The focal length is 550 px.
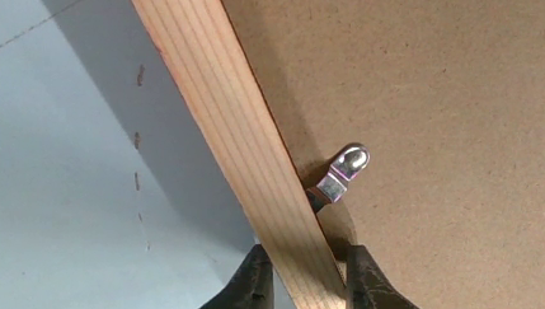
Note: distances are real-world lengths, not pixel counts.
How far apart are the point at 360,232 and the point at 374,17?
0.059 meters

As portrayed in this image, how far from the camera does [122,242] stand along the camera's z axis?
0.468ft

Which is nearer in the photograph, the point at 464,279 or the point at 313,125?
the point at 313,125

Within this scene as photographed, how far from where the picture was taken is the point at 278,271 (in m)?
0.140

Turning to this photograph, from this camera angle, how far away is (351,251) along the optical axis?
13.6 centimetres

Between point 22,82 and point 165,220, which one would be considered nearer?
point 22,82

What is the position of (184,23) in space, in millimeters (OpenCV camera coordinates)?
(-16, -24, 106)

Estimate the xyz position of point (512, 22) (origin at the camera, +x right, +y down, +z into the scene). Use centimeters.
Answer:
(5.8, -3.2, 12.9)

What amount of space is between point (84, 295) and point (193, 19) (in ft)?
0.274

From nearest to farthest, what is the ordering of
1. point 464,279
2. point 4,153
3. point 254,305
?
1. point 254,305
2. point 4,153
3. point 464,279

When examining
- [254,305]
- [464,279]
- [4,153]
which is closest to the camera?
[254,305]

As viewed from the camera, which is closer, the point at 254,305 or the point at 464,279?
the point at 254,305

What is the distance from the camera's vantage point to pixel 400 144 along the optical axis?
0.139 meters

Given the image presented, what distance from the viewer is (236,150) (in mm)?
121

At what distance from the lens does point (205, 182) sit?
0.139 m

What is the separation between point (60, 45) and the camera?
0.116m

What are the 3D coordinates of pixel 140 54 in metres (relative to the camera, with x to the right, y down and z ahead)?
(-0.028, -0.021, 0.121)

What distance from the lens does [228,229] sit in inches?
5.82

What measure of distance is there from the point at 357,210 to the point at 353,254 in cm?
1.8

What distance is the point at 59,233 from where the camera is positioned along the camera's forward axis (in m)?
0.137

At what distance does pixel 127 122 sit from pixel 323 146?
4.6cm

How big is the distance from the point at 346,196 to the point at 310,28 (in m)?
0.046
